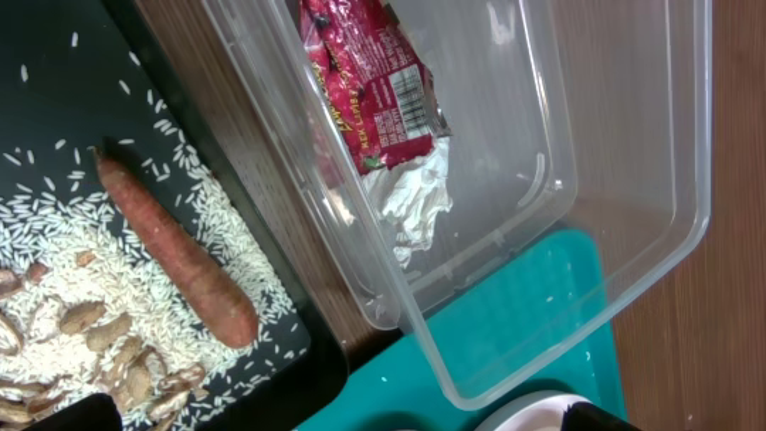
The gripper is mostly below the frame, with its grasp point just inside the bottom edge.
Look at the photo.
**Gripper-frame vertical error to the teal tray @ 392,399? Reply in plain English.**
It's 18.3 centimeters down.

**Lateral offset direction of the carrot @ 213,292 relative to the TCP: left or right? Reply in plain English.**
I'd say left.

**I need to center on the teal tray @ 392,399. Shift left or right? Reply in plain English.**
The teal tray @ 392,399? right.

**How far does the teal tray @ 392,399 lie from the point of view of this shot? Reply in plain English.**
It's roughly 35.5 centimeters from the lens.

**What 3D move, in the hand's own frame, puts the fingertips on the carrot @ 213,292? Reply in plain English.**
You'd move 6.8 centimeters left, 5.2 centimeters down and 14.0 centimeters forward.

